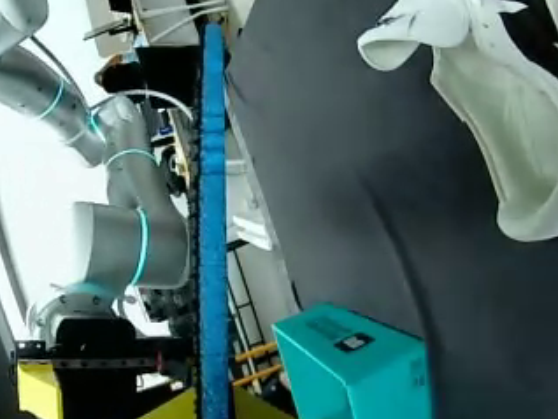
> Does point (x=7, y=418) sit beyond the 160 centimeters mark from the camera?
Yep.
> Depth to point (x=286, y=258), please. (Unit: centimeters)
102.1
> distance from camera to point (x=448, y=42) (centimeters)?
17.6
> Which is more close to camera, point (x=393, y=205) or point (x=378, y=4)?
point (x=378, y=4)
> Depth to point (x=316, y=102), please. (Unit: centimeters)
61.0
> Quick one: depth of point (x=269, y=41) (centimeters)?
68.3
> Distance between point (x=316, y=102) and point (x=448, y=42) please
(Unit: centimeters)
44.4
